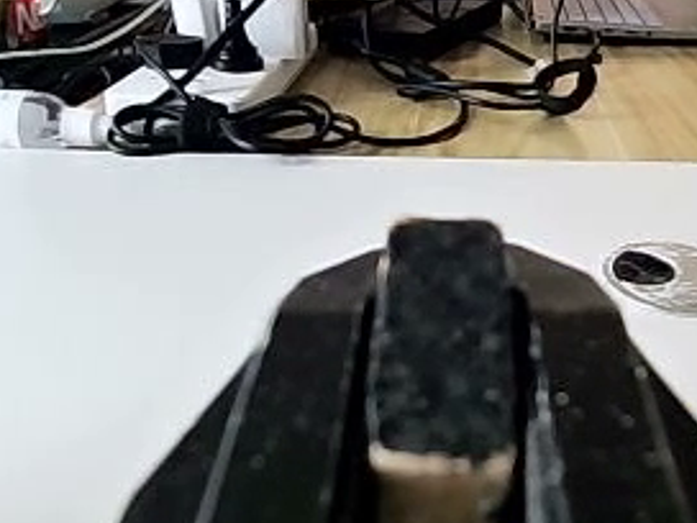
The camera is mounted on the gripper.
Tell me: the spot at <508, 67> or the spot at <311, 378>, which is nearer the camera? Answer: The spot at <311, 378>
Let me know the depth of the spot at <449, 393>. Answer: Approximately 68 millimeters
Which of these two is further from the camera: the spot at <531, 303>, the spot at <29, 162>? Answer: The spot at <29, 162>
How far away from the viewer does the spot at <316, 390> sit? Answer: Approximately 67 millimeters
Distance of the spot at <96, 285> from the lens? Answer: Approximately 337 millimeters
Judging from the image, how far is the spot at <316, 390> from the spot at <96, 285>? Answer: Approximately 288 millimeters
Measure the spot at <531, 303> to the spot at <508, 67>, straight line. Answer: Approximately 600 millimeters
